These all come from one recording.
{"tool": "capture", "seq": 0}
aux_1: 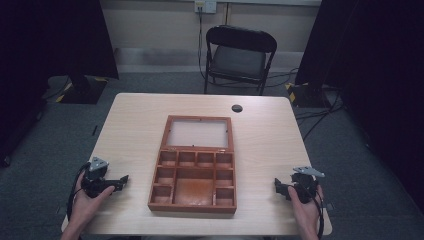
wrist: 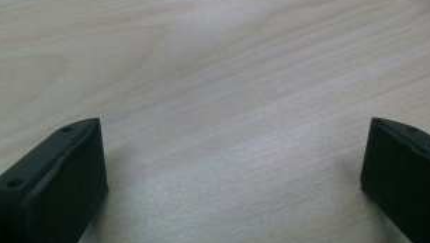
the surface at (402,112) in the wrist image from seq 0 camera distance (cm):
11.5
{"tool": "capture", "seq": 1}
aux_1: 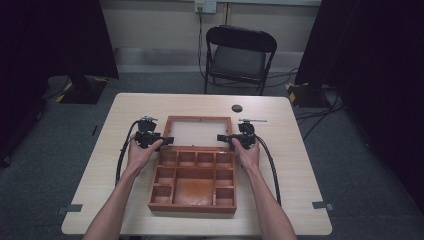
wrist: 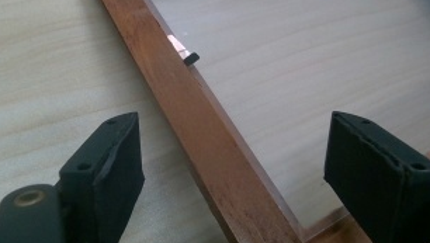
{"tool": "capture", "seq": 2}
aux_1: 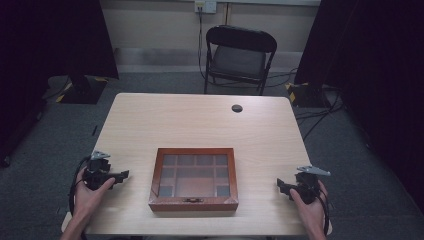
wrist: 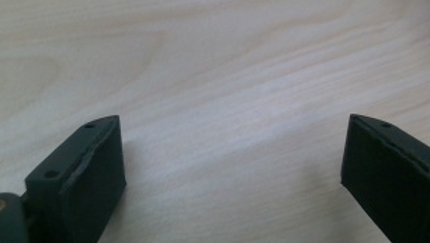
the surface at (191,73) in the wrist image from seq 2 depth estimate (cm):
12.1
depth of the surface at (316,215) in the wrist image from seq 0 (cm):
9.6
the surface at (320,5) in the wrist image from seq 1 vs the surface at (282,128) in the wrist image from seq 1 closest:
surface at (282,128) in the wrist image from seq 1
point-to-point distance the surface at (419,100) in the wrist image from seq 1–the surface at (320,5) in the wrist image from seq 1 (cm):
8.9
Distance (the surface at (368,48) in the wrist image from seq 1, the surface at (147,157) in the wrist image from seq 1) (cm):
16.4
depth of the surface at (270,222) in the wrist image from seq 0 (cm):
9.4
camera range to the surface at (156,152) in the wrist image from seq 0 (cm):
10.3
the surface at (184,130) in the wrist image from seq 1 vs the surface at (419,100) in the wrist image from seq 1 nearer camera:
surface at (184,130) in the wrist image from seq 1
